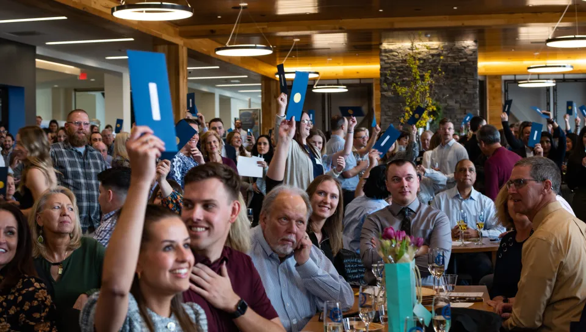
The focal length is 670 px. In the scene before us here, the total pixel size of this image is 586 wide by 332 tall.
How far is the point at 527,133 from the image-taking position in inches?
371

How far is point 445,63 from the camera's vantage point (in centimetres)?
1417

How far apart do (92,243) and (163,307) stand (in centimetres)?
177

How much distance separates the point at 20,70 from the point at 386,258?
1290cm

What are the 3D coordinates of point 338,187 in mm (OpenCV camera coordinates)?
(280, 133, 4152)

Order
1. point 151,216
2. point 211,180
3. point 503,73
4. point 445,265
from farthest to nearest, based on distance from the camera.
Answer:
point 503,73 > point 445,265 > point 211,180 > point 151,216

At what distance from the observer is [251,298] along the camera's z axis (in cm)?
254

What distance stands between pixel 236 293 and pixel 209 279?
0.80 feet

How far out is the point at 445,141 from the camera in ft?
28.2

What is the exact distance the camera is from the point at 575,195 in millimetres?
6730

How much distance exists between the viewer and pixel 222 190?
2443 mm

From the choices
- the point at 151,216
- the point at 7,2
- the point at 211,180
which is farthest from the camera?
the point at 7,2

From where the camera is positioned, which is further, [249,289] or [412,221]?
[412,221]

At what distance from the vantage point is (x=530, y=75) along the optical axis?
72.9ft

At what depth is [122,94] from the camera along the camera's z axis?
18.6 m

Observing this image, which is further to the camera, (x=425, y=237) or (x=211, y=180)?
(x=425, y=237)

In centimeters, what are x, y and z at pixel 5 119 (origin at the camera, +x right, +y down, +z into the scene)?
(-593, -95, 1391)

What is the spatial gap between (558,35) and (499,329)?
1233 centimetres

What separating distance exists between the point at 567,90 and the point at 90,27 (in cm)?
1641

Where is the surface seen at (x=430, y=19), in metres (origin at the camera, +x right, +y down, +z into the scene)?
(2.52, -2.69, 12.35)

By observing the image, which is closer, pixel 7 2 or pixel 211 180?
pixel 211 180

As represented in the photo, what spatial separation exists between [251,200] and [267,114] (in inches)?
522

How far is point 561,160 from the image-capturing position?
29.0ft
